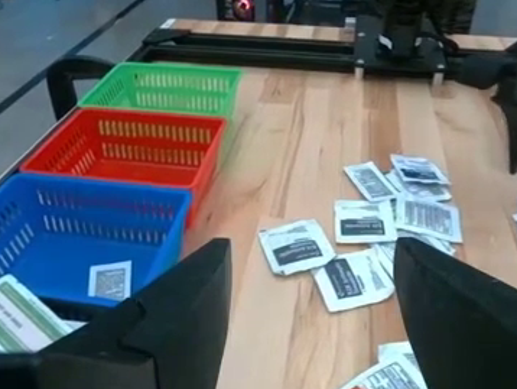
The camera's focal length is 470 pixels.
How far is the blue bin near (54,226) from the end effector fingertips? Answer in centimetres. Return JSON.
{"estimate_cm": 34.5}

